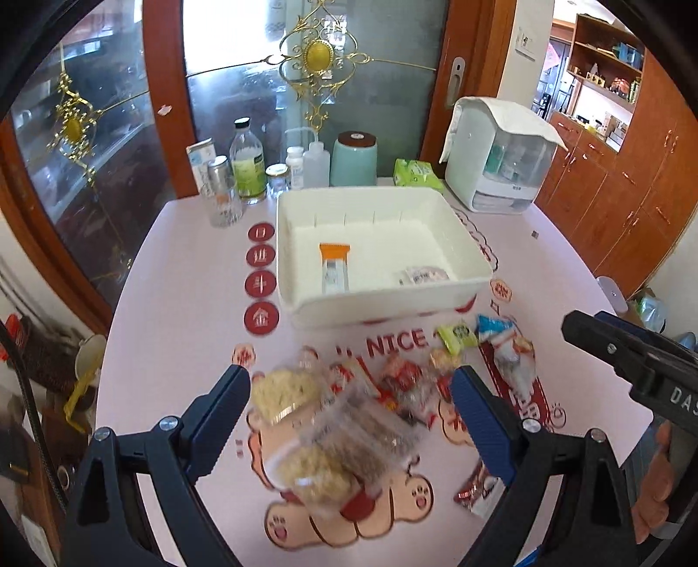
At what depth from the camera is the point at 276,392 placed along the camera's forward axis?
0.966 ft

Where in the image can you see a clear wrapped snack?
(422, 275)

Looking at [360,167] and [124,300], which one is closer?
[124,300]

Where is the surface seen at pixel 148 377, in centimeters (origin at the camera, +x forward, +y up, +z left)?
(31.0, -12.3, 30.0)

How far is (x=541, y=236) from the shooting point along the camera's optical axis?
591 millimetres

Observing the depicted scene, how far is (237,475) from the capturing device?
0.830 ft

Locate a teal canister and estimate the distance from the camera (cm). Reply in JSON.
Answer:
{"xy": [354, 159], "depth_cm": 53.2}

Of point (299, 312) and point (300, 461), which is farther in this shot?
point (299, 312)

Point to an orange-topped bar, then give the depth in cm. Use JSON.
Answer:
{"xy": [334, 266], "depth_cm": 43.2}

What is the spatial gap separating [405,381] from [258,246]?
13.94 inches

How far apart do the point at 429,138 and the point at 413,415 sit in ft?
2.189

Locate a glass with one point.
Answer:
(225, 210)

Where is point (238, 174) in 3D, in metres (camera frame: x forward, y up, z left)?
(0.498, 0.258, 0.232)

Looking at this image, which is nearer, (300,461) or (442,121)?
(300,461)

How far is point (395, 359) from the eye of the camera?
33.8 cm

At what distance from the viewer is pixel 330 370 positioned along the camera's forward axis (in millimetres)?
342

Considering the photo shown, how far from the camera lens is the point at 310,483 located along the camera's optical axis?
233 millimetres

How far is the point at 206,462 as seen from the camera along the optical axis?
0.213 feet

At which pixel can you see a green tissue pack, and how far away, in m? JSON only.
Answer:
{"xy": [417, 175], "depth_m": 0.558}

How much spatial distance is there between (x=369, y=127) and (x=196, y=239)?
493 millimetres

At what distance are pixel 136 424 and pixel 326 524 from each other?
0.294 meters

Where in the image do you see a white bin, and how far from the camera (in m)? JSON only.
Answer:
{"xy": [301, 301], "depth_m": 0.317}

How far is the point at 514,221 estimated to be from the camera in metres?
0.616
